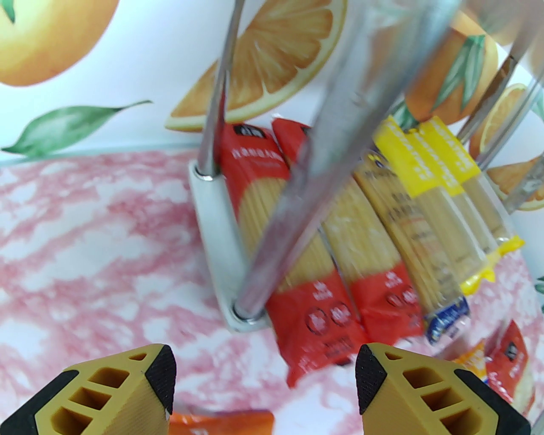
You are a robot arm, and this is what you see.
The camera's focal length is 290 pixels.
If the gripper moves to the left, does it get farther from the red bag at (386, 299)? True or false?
True.

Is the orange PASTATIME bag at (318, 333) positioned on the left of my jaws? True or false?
False.

